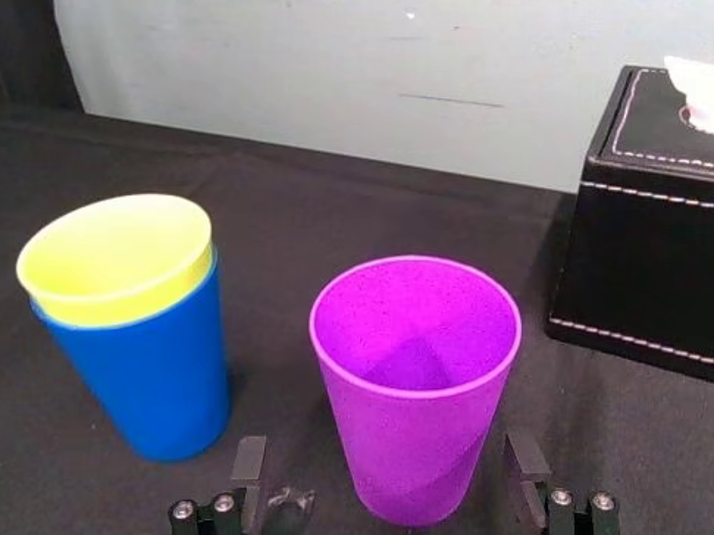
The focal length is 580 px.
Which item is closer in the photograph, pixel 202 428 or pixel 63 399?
pixel 202 428

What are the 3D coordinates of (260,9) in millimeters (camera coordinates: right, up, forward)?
(-119, 318, 712)

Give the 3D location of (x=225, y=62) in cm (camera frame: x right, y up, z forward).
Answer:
(-17.8, 27.7, 78.0)

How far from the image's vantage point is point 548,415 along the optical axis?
246mm

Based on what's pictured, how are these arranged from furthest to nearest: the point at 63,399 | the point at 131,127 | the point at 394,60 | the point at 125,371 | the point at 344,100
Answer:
the point at 344,100, the point at 394,60, the point at 131,127, the point at 63,399, the point at 125,371

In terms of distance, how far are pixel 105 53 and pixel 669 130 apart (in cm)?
84.8

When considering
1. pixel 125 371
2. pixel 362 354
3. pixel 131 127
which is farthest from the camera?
pixel 131 127

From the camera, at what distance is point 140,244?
0.227m

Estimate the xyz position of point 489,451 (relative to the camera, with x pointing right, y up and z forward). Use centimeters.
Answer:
(5.3, -7.4, 23.2)

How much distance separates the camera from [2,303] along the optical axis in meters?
0.321

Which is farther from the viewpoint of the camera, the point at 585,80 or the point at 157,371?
the point at 585,80

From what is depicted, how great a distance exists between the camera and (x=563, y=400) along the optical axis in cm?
25.2

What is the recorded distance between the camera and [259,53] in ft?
2.457

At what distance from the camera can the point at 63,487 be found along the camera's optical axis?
0.224 meters

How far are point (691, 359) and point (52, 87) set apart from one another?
808 millimetres

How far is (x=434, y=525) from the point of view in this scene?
0.207 metres

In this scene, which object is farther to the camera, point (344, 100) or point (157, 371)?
point (344, 100)

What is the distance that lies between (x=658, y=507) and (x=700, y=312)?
0.270 feet

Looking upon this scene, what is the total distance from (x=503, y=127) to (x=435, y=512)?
1.764 ft

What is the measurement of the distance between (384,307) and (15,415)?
0.582 feet

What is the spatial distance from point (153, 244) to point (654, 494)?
0.213m

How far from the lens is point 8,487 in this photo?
0.225 metres

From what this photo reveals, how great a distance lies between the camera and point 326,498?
0.217m
